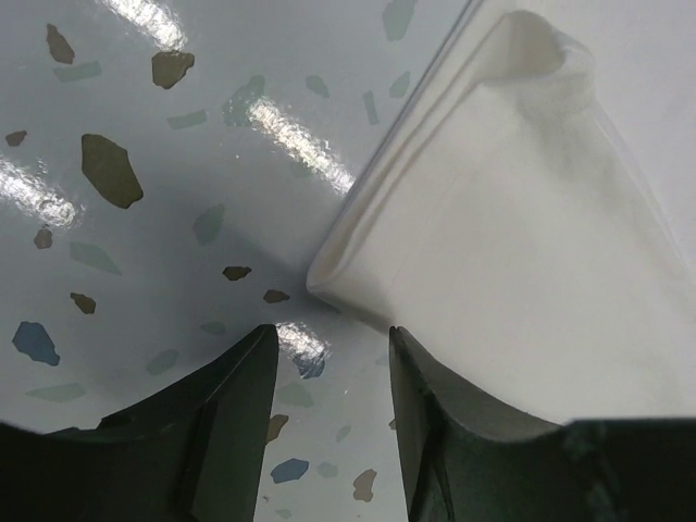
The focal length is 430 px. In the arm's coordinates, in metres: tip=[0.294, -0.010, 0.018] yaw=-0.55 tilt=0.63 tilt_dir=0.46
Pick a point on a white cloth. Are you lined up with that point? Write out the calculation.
White cloth: pixel (504, 234)
Spot straight below the gripper: (322, 321)
Offset right in the image ≈ 0.079 m
Offset up in the image ≈ 0.028 m
Image right, in the arm's axes = (cos(yaw), sin(yaw)) = (cos(-0.55), sin(-0.55)) = (0.853, -0.523)
Image up, in the arm's axes = (-sin(yaw), cos(yaw)) = (0.523, 0.853)
Move = offset right × image right + offset up × image up = 0.079 × (0.853, -0.523) + 0.028 × (0.523, 0.853) = (0.082, -0.017) m
New position = tip + move = (0.294, -0.010) + (0.082, -0.017) = (0.376, -0.027) m
Length of the move = √(0.082² + (-0.017)²) = 0.084 m
Lined up (within 0.02 m)? 0.084 ≥ 0.02, so no
